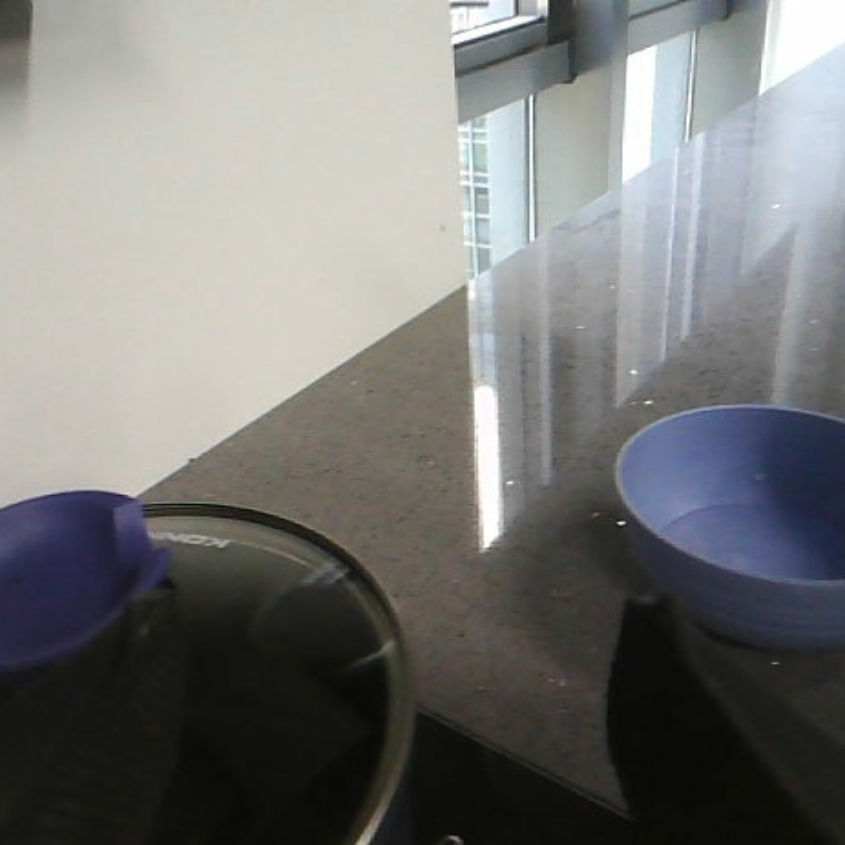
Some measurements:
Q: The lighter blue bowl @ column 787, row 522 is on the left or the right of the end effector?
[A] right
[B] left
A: [A] right
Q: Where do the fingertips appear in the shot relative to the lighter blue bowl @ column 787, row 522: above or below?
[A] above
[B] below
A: [B] below
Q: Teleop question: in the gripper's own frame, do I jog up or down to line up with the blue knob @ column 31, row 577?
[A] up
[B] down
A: [B] down
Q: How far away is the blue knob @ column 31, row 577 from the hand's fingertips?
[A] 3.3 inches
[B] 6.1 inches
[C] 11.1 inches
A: [B] 6.1 inches
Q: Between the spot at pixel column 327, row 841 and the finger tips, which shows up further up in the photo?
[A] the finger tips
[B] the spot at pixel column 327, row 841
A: [A] the finger tips
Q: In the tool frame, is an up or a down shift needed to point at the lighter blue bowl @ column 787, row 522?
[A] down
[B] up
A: [A] down
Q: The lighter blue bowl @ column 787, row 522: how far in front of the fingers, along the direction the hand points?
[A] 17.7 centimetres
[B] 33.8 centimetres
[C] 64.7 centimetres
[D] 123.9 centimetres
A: [B] 33.8 centimetres
